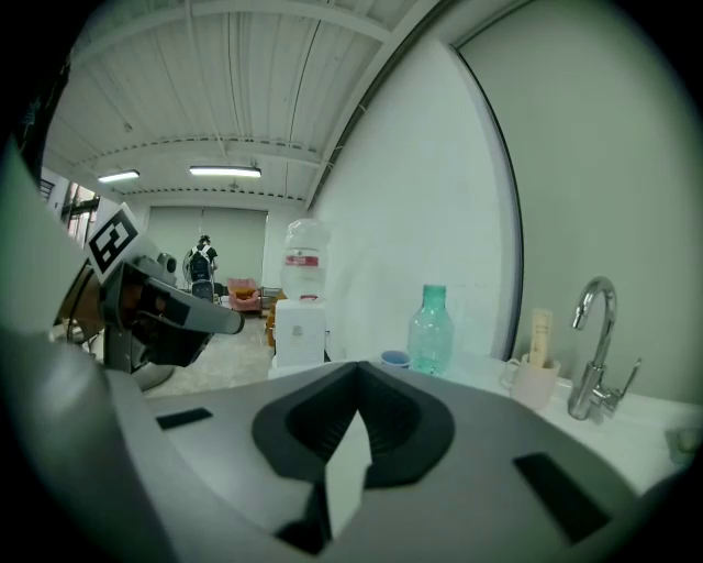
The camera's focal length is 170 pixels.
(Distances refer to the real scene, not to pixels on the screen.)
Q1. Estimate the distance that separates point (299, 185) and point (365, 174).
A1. About 8.7 feet.

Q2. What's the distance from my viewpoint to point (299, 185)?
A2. About 10.5 feet.

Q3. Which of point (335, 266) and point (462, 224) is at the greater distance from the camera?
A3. Point (335, 266).

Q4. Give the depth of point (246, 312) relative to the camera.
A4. About 10.6 feet.

